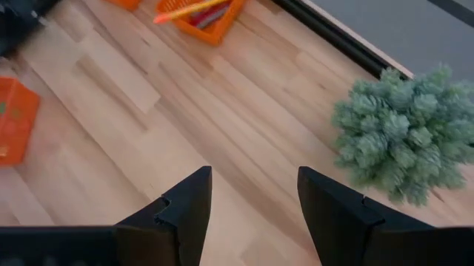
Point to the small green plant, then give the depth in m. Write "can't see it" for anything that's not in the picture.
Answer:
[404, 133], 0.223 metres
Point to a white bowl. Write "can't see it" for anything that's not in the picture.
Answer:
can't see it
